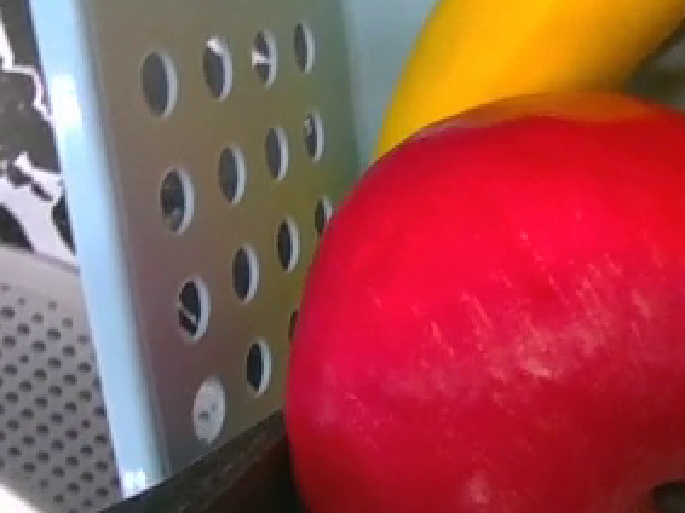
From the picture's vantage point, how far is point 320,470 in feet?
0.393

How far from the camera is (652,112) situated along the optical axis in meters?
0.118

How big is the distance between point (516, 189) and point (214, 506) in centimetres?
4.4

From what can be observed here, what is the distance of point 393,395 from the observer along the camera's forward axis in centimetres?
11.0

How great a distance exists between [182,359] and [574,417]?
58 millimetres

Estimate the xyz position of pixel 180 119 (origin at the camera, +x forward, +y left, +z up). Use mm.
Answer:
(144, 20, 17)

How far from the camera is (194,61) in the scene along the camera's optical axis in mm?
146

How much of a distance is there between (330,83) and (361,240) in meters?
0.079

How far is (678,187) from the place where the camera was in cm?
10.8

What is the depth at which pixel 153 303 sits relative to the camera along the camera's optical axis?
0.137 m

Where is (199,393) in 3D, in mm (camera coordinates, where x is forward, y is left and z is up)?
(148, 18, -18)

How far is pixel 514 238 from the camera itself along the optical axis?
108 mm

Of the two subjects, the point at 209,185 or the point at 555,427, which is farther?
the point at 209,185

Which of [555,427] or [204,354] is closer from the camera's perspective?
[555,427]

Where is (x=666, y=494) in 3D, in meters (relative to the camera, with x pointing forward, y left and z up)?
(0.109, -0.035, -0.026)

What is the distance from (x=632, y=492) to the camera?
0.107 metres

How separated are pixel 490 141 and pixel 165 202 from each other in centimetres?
4.7

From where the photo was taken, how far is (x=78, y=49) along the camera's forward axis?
4.98 inches

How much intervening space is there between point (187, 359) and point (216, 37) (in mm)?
44

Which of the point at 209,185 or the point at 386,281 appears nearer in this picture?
the point at 386,281
